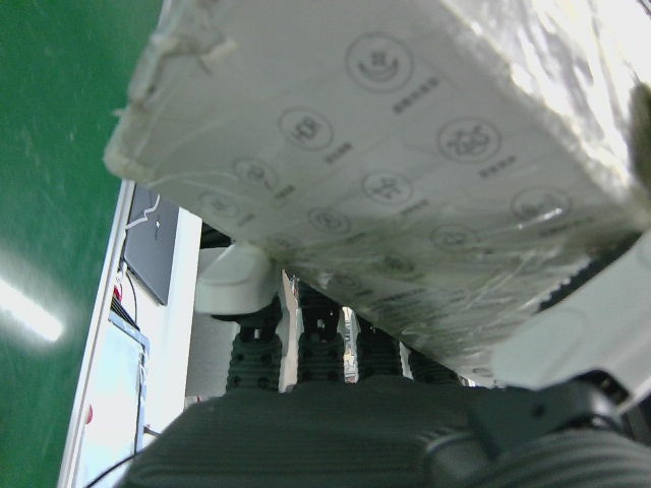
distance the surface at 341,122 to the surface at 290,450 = 54 mm
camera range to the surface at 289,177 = 89 mm
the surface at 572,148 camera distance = 73 mm
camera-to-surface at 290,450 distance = 78 mm
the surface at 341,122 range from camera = 76 mm
